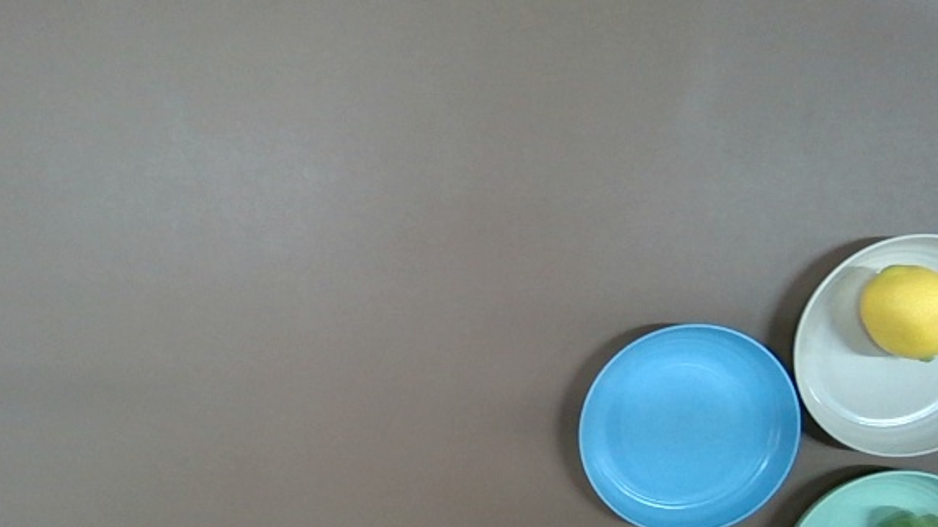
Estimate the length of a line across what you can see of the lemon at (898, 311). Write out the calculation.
Actual size ≈ 7.6 cm
Opposite edges: (898, 265), (898, 355)
Apparent size = 355 - 265 = 90 px
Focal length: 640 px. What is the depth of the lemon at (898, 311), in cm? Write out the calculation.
Distance = focal length · actual size / apparent size = 640 · 7.6 / 90 = 54.0 cm
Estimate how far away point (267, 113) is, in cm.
56.9
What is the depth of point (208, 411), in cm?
61.2
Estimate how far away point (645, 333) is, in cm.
58.5
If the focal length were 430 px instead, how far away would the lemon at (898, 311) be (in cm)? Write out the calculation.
Distance = focal length · actual size / apparent size = 430 · 7.6 / 90 = 36.3 cm
